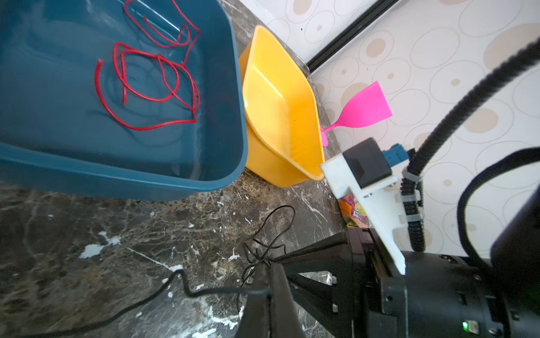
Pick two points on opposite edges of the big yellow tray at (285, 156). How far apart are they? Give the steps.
Physical span ≈ 25.1 cm
Opposite edges: (276, 39), (286, 187)
Span in the image = sqrt((286 - 276)^2 + (187 - 39)^2) = 148 px
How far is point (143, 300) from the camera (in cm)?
13.1
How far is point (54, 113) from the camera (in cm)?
12.9
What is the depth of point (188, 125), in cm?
20.6
